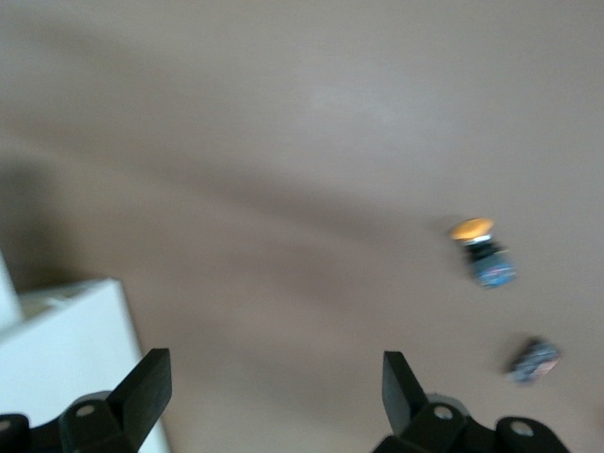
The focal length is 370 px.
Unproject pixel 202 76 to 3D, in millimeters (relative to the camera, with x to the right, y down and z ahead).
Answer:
(-124, -183, 441)

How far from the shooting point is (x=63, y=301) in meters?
0.412

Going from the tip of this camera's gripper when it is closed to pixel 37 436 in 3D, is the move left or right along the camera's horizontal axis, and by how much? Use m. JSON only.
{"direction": "left", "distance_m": 0.065}

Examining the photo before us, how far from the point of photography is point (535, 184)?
1.412 feet

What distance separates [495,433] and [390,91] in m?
0.393

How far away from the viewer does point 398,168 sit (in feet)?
1.448

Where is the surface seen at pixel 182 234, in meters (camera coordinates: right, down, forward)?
(-0.161, 0.009, 0.484)

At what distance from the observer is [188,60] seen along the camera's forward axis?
439 mm

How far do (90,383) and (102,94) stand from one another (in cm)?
35.1

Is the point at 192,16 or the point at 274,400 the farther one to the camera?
the point at 274,400

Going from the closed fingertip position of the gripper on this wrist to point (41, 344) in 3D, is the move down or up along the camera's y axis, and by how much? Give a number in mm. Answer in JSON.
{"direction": "down", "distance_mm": 57}

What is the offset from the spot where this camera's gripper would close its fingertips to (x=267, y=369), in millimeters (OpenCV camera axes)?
(-41, 140, 350)

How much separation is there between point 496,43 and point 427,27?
0.080 meters

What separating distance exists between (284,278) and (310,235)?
0.069 m

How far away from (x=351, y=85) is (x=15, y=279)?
537mm

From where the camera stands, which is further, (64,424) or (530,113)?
(530,113)

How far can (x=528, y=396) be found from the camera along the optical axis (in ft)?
1.596

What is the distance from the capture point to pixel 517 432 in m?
0.095

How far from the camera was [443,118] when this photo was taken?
1.394 ft

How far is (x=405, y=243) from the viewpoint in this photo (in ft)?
1.507

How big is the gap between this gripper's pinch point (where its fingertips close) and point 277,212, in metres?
0.314

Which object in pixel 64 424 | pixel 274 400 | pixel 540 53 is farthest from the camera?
pixel 274 400

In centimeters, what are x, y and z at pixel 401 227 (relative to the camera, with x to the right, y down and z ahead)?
(12.1, 0.0, 45.6)

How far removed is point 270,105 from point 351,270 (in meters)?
0.230

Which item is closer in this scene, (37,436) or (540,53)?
(37,436)

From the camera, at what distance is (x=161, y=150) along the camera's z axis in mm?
464

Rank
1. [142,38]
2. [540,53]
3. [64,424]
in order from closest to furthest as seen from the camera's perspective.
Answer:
[64,424]
[540,53]
[142,38]
